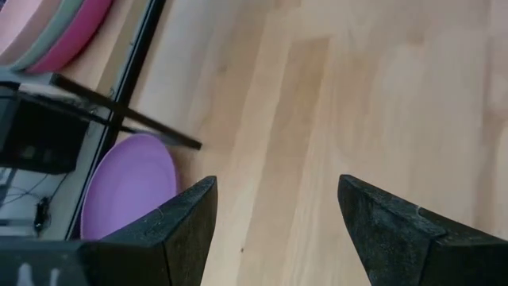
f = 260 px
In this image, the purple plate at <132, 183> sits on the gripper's left.
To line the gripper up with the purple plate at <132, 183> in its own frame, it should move 19.8cm left and 13.1cm down.
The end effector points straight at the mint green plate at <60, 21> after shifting 17.6cm left and 8.1cm up.
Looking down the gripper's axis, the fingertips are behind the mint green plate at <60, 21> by 14.1cm.
